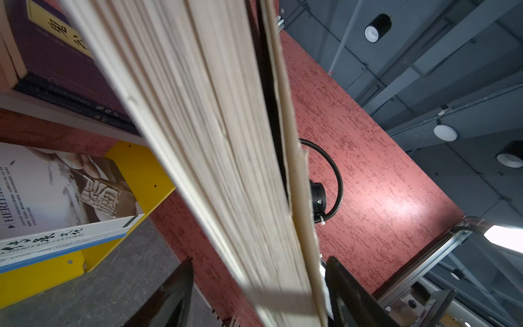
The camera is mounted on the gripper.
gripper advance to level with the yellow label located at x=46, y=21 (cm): 17.7
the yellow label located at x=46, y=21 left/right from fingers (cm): 22.9 left
